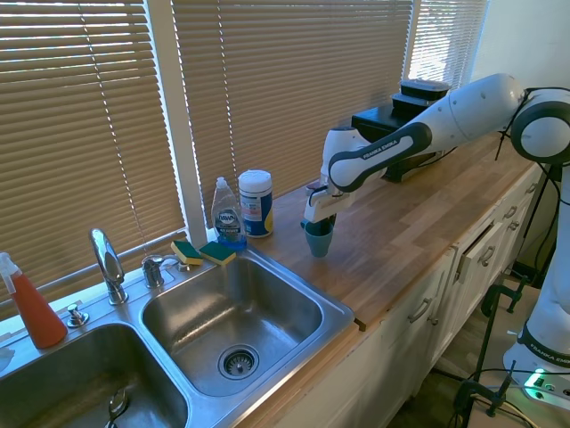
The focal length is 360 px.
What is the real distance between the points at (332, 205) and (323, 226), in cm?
8.1
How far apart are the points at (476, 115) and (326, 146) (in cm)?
37.2
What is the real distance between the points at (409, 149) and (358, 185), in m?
0.145
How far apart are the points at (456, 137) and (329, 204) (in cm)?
38.4
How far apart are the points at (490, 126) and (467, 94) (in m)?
0.077
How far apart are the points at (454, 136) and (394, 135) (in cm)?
11.9
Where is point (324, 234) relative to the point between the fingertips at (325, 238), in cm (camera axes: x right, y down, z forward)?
-0.5, -1.2, -1.7
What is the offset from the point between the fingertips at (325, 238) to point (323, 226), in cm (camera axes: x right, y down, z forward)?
-0.9, -3.7, -3.1
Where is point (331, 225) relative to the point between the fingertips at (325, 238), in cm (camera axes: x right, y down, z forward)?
1.6, -4.2, -2.5
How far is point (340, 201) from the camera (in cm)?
105.2
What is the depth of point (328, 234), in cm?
108.9
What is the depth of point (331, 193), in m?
1.002
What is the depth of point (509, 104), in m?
0.659
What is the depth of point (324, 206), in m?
1.000
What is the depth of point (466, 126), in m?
0.707
